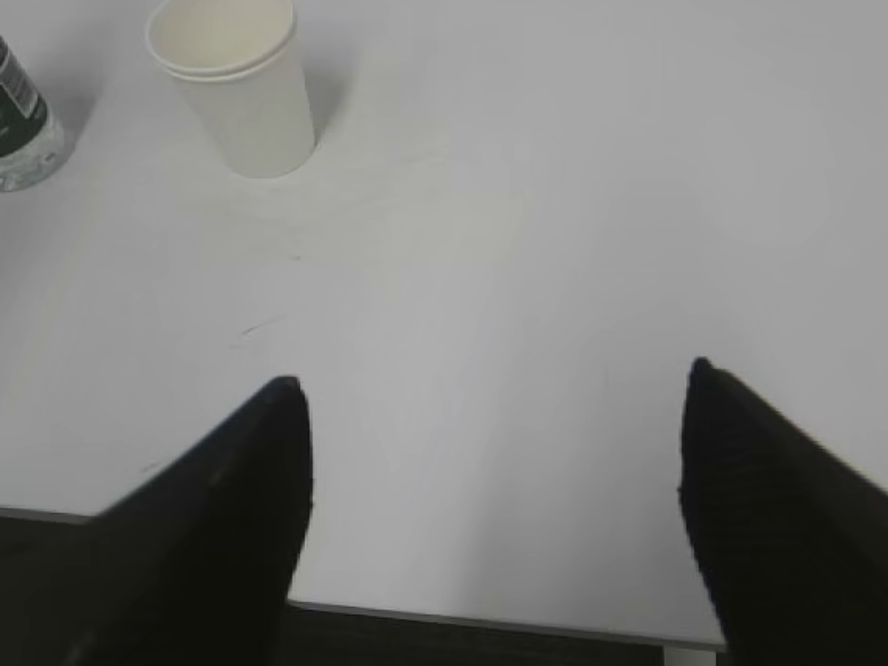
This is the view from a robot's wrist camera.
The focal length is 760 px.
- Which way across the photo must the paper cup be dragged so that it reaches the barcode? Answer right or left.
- Left.
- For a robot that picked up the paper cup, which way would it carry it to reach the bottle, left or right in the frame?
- Left.
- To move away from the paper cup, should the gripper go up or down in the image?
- Down.
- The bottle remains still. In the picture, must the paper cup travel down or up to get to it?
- Down.
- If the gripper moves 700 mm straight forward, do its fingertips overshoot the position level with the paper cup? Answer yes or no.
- Yes.
